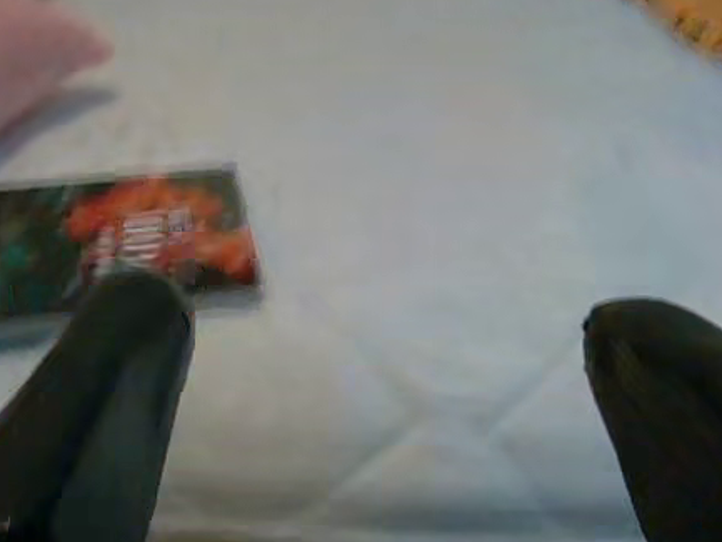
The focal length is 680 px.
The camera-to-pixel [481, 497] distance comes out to 33 centimetres.
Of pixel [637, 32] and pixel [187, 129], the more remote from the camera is pixel [637, 32].
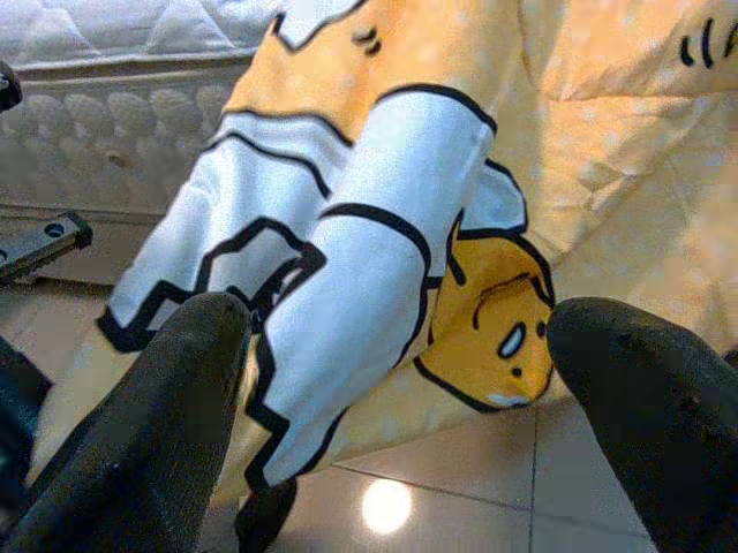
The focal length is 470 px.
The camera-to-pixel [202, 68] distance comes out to 53 centimetres.
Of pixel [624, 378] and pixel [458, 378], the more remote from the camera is pixel [458, 378].
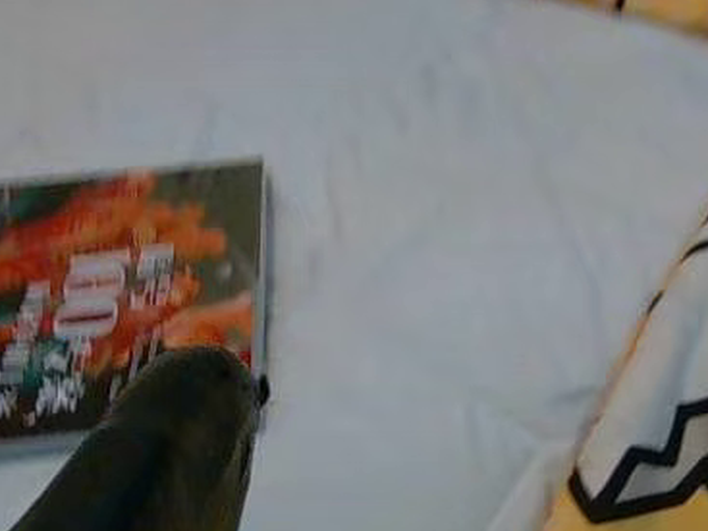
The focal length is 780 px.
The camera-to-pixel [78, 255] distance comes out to 35 centimetres.
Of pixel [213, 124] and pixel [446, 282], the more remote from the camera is pixel [213, 124].
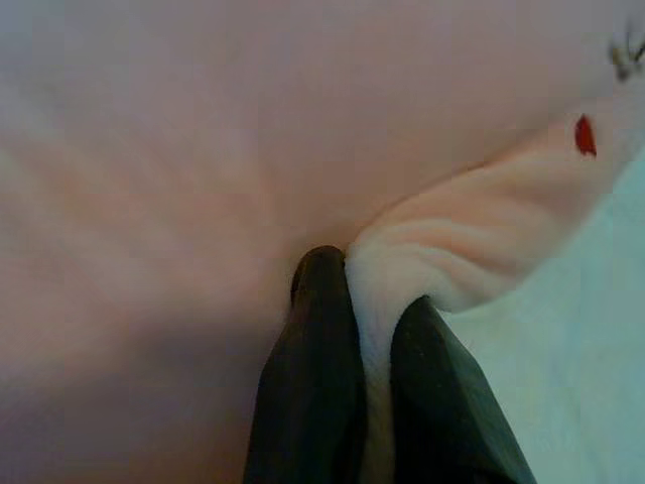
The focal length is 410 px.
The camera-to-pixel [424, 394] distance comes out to 6 centimetres.
